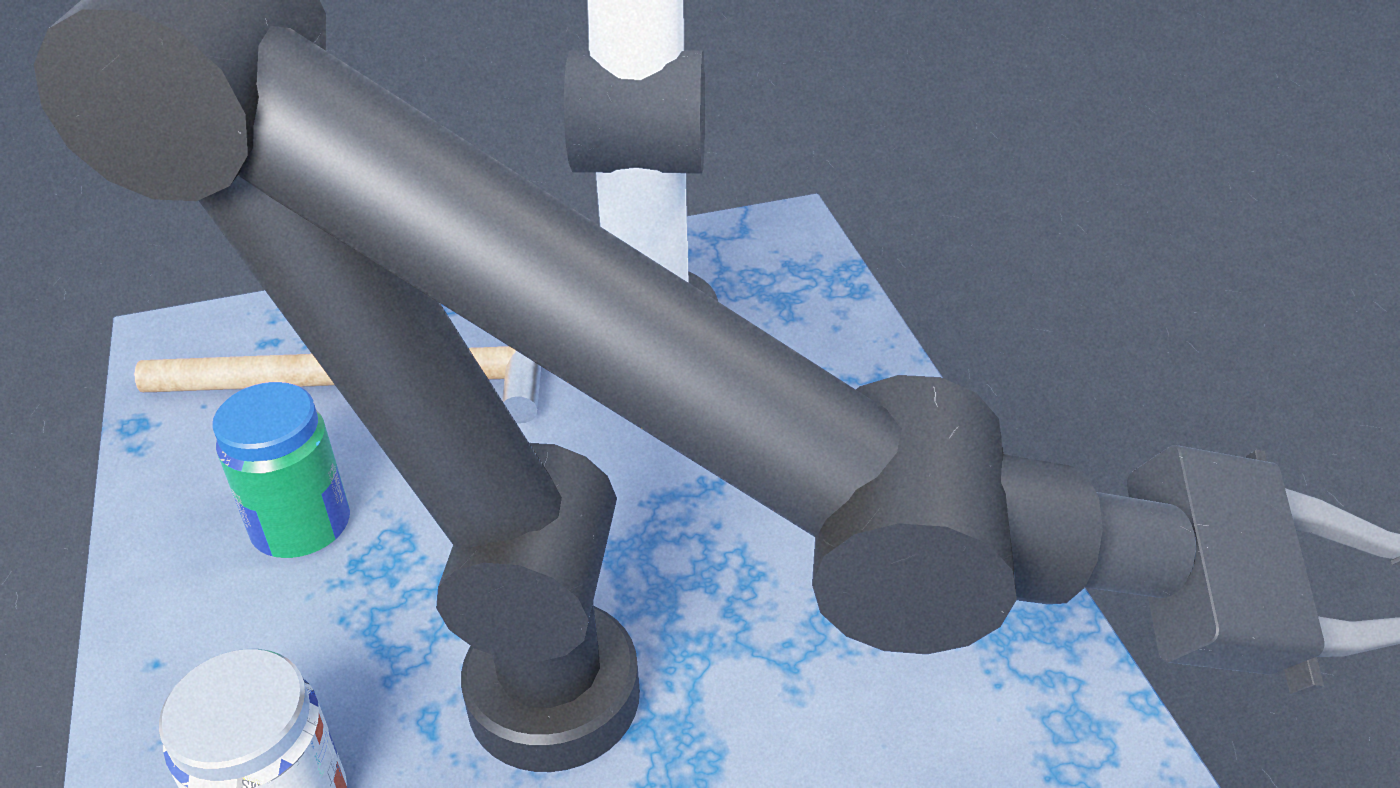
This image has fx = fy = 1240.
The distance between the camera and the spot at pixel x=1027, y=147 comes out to 2.561 m.
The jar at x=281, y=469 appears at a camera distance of 0.767 m.
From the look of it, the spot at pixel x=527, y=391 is 0.909 m from the camera.
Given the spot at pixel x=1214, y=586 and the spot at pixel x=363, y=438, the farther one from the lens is the spot at pixel x=363, y=438.
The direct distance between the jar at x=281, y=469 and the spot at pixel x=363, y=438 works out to 0.145 m.
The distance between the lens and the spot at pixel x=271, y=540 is 0.806 m.
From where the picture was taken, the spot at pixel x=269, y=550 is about 0.814 m away.
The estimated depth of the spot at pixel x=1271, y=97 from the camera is 2.702 m.
